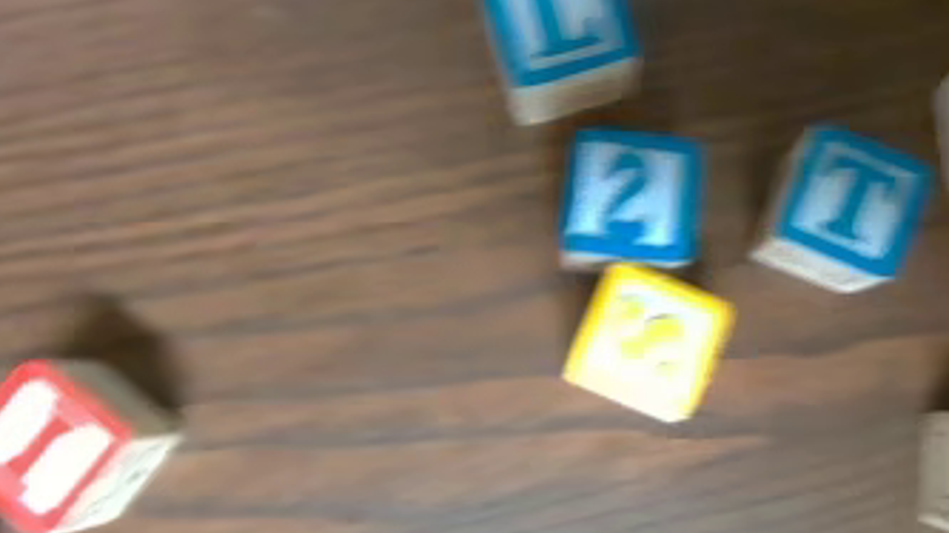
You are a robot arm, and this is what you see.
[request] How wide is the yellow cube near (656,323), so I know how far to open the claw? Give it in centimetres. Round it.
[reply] 3 cm or so.
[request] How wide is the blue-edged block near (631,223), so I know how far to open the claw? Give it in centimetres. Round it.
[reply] 3 cm or so.
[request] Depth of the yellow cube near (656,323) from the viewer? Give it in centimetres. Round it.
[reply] About 22 cm from the camera.
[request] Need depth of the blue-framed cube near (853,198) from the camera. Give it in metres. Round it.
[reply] Estimated at 0.22 m.
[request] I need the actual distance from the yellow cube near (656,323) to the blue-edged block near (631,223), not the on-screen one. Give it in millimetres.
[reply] It comes to 24 mm.
